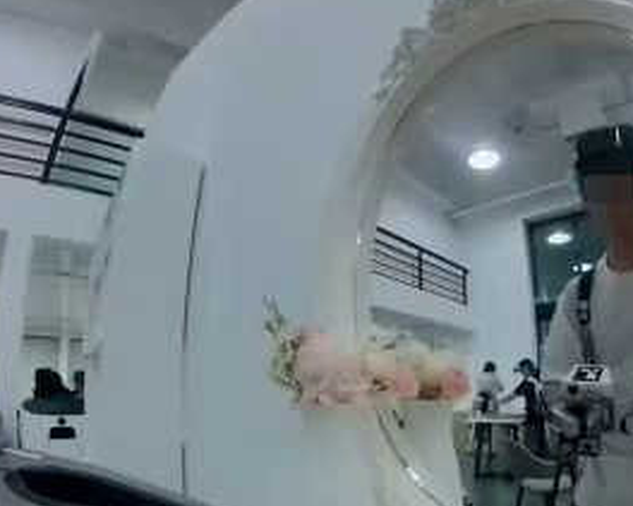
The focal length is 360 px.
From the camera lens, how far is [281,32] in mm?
1276

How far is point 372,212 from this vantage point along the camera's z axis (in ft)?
1.749

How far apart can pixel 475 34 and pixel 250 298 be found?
0.672 metres

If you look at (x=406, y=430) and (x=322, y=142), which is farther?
(x=322, y=142)

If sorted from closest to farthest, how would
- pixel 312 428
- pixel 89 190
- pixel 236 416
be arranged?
pixel 312 428 → pixel 236 416 → pixel 89 190

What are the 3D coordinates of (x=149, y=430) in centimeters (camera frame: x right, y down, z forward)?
(-52.5, 49.9, 98.5)

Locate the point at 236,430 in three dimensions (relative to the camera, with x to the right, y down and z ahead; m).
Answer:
(-0.200, 0.397, 0.775)

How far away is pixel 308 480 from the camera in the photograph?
308 mm

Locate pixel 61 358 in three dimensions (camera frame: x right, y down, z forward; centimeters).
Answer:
(-246.3, 84.1, 312.1)

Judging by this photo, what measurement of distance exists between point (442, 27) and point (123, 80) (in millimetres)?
4320

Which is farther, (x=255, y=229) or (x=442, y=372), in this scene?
(x=255, y=229)

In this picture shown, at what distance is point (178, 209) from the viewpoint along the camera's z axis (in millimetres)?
1279

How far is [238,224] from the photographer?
1.018 m

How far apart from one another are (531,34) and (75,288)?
396.4 centimetres

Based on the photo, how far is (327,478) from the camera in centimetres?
29.8

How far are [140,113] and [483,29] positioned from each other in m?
4.139

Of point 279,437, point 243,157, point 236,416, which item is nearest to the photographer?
point 279,437

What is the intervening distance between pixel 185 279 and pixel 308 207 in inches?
24.90

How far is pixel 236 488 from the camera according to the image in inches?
28.57

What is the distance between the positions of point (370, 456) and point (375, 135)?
418 millimetres

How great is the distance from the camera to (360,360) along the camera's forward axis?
1.108 ft

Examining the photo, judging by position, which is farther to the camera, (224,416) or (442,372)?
(224,416)

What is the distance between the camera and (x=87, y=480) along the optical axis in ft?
0.397
